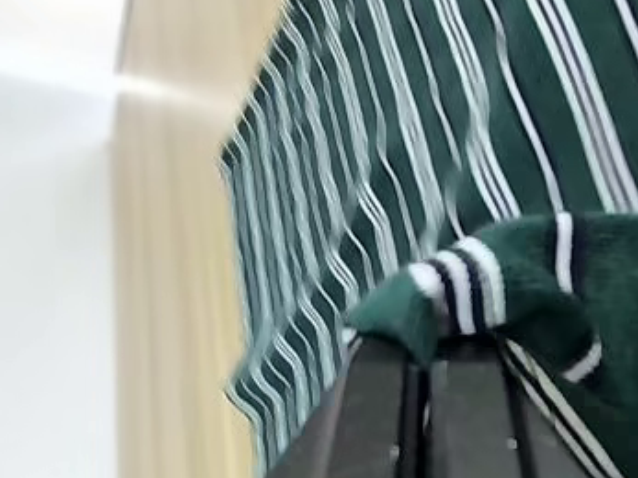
1. Can you measure the surface at (295,179) to the surface at (6,160)?
Approximately 69.5 cm.
2. Give me the range from the camera to the surface at (377,339).
Approximately 8.2 cm.
3. How far does the camera sit from the surface at (532,65)?
Approximately 16.6 cm.
4. Distance of the surface at (532,65) relative to the surface at (306,287)?
Approximately 16.6 cm.
